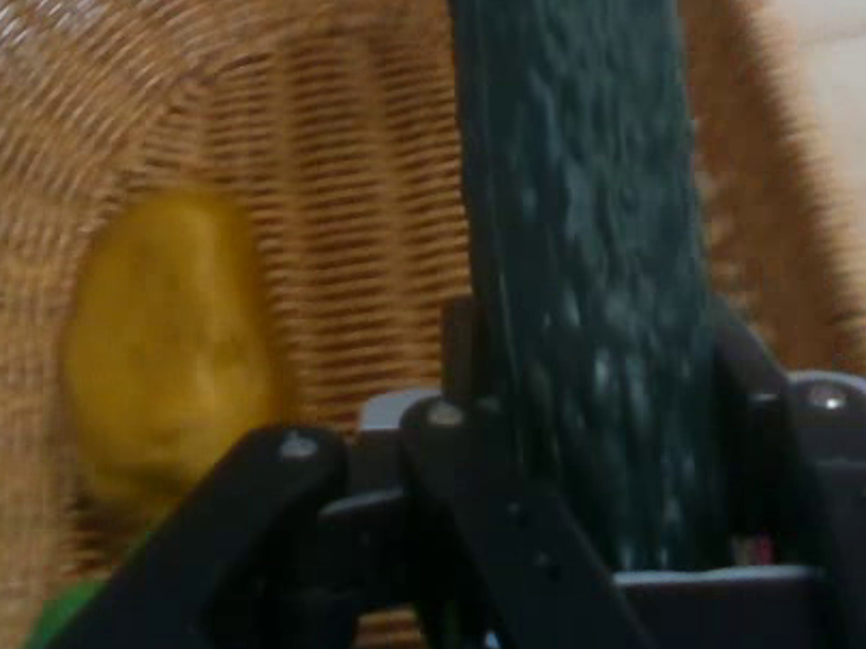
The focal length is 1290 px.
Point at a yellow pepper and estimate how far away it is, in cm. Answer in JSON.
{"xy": [168, 352], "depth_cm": 33.0}
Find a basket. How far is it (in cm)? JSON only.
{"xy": [202, 3], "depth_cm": 40.0}
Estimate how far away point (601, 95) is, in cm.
14.2
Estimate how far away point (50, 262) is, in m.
0.378
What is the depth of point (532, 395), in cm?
14.1
